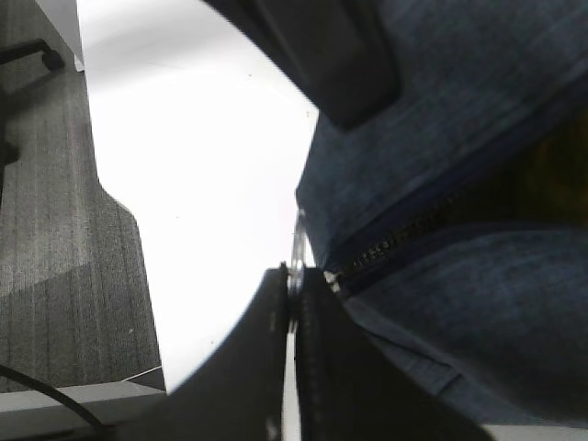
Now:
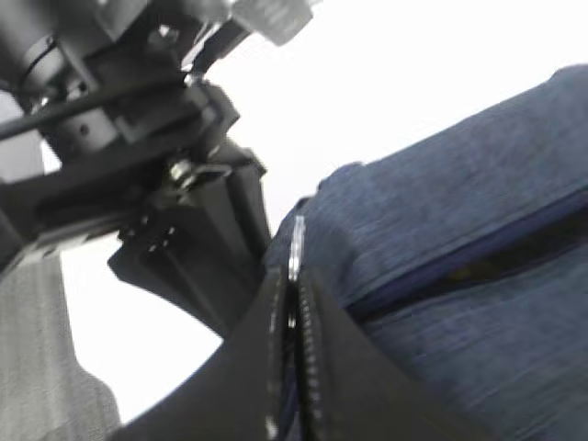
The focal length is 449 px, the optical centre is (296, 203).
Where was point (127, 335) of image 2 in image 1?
[152, 165]
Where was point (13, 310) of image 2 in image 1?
[44, 151]
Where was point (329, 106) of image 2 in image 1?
out of view
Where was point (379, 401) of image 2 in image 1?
on the gripper
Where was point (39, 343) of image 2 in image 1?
[69, 186]
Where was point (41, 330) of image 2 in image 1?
[71, 174]
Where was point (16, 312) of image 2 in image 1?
[48, 155]
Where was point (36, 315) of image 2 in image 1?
[66, 160]
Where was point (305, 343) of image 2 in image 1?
on the gripper
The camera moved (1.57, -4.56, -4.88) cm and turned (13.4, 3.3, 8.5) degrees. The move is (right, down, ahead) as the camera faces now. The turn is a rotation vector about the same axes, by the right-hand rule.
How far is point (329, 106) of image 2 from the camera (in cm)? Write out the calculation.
Same point in image 1: out of view, so can't triangulate
Depth ≈ 56.6 cm
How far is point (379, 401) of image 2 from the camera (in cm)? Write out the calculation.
Same point in image 1: it moves with the camera, so can't triangulate
Depth ≈ 6.4 cm
